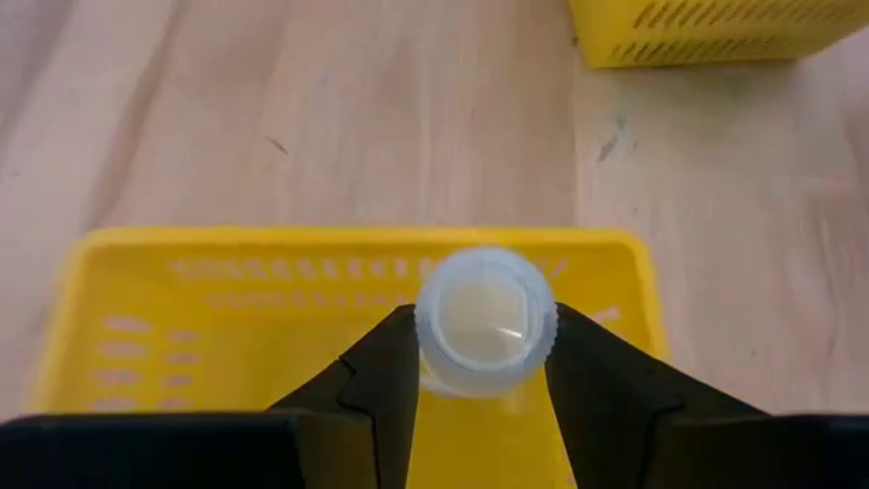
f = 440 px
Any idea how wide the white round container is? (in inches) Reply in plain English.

Looks like 1.2 in.

